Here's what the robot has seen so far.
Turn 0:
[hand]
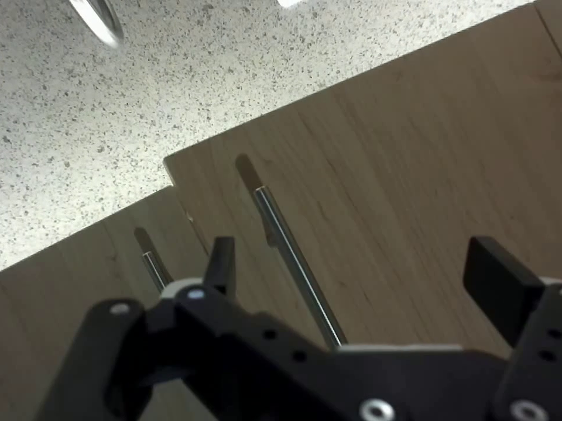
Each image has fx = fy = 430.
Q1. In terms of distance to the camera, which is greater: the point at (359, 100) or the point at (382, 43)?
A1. the point at (382, 43)

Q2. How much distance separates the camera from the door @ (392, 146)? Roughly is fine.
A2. 0.43 metres

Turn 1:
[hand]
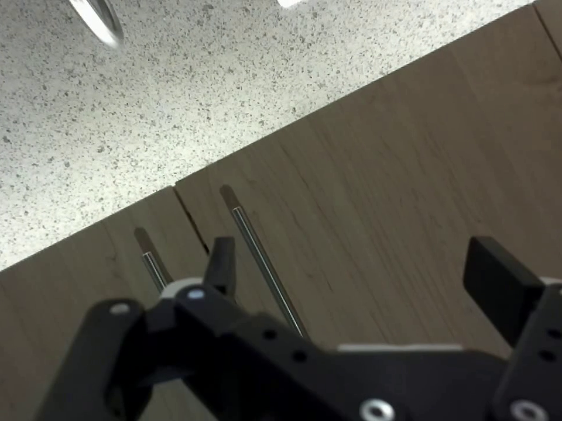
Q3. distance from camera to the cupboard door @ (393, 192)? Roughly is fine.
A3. 0.43 metres

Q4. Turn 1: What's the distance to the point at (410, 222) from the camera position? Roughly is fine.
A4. 0.43 metres

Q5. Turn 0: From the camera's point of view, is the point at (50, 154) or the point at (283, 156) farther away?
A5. the point at (50, 154)

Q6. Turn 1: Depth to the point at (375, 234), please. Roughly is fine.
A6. 0.42 metres

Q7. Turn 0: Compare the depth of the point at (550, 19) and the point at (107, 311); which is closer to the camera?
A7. the point at (107, 311)

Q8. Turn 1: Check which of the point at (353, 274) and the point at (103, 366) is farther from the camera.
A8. the point at (353, 274)

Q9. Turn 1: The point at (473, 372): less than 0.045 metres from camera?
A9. no

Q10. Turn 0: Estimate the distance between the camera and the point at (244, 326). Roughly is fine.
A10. 0.09 metres

